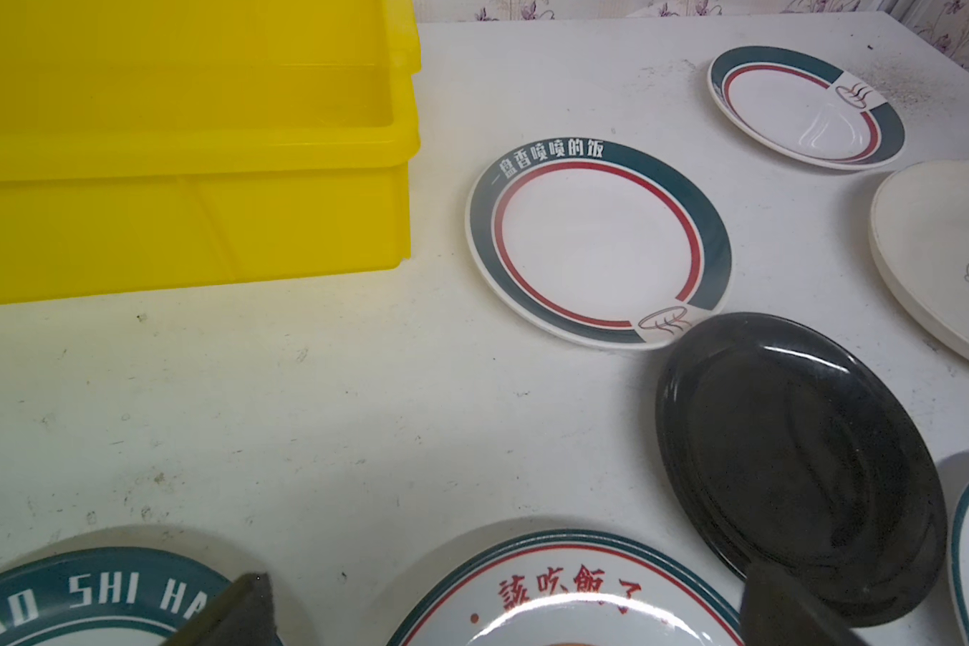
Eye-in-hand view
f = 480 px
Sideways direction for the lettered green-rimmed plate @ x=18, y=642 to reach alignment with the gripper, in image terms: right.
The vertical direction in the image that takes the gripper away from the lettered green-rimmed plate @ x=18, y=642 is up.
